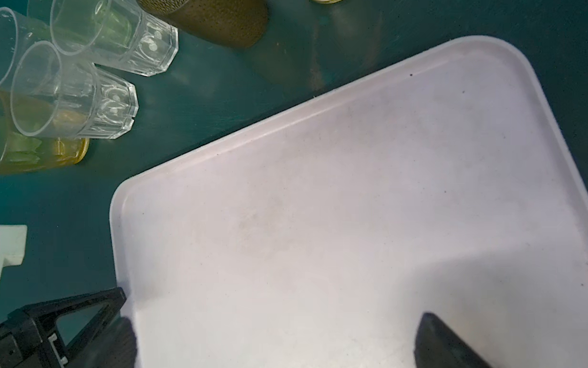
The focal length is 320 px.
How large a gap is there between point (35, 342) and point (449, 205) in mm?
321

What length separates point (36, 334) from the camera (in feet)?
0.788

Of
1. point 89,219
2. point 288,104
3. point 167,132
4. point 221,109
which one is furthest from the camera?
point 89,219

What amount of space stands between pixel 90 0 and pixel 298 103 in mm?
226

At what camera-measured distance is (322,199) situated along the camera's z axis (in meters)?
0.260

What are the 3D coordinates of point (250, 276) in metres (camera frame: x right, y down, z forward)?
(-0.039, 0.073, 0.281)

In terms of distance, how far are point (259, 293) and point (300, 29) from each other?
0.214 m

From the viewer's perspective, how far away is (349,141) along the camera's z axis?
9.97 inches

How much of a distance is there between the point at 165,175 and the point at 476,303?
278 millimetres

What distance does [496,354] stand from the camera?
0.219 metres

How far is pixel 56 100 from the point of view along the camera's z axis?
28.9 centimetres

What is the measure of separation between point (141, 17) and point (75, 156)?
190 mm

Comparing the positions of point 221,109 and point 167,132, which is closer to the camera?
point 221,109

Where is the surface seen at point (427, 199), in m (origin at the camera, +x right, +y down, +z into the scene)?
(0.091, 0.009, 0.234)

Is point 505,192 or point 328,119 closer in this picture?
point 505,192

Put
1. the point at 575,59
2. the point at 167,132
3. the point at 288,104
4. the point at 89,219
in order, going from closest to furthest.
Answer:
the point at 575,59
the point at 288,104
the point at 167,132
the point at 89,219

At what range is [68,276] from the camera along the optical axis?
1.217ft

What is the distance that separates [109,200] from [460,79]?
1.175 feet

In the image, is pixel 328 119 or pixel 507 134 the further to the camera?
pixel 328 119

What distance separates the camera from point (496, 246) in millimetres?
220

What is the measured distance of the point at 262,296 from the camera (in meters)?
0.276

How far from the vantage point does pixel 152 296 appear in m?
0.320

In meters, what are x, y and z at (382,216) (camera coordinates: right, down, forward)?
(0.063, 0.021, 0.244)
